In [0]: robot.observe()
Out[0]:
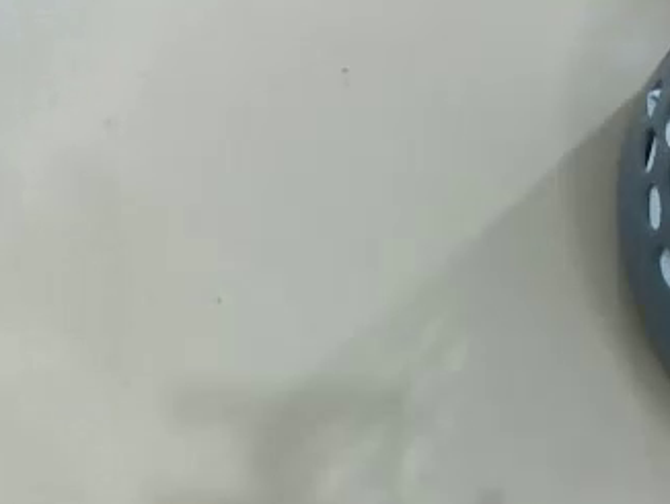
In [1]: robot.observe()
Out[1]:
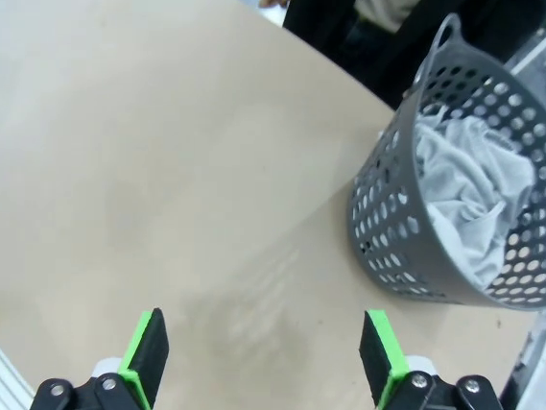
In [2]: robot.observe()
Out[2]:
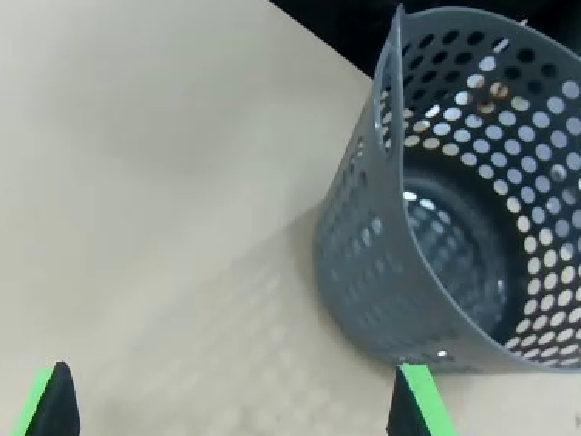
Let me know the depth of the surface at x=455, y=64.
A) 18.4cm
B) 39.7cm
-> B
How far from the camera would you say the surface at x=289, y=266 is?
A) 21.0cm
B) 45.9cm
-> B
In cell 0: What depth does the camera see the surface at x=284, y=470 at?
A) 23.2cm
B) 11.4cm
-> A
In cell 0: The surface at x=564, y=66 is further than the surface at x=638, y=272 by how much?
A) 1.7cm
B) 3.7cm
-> B
